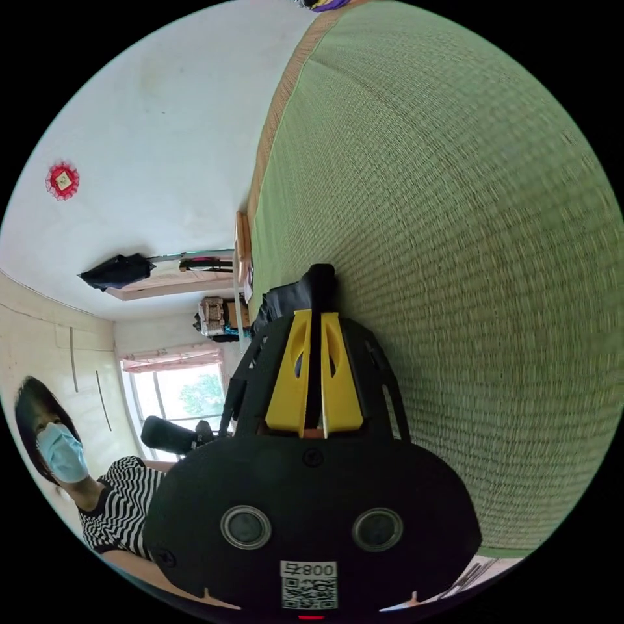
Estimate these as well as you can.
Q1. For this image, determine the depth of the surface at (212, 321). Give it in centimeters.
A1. 253.0 cm

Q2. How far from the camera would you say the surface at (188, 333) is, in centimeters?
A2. 301.9 cm

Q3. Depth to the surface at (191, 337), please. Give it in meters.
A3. 3.038 m

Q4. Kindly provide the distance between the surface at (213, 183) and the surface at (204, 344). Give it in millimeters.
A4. 3099 mm

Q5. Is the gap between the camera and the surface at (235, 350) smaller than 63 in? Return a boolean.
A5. False

